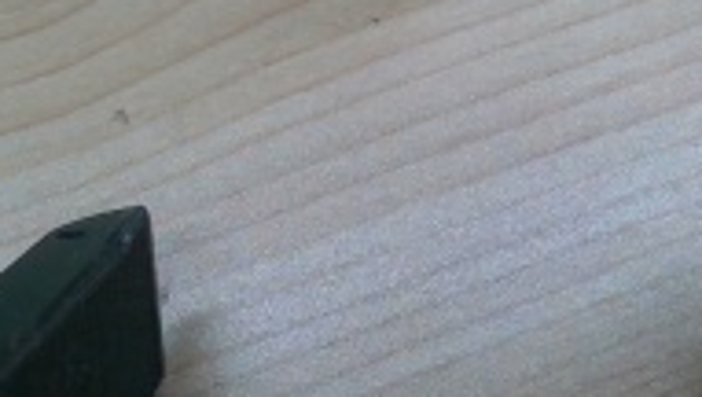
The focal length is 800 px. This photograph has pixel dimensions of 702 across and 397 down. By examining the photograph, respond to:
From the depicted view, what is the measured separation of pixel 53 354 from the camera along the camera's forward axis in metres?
0.083

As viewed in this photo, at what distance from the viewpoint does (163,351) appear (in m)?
0.141

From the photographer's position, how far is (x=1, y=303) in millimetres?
85

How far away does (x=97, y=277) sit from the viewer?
0.092 metres

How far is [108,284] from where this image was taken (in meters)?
0.095

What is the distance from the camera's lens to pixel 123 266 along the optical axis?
105 mm
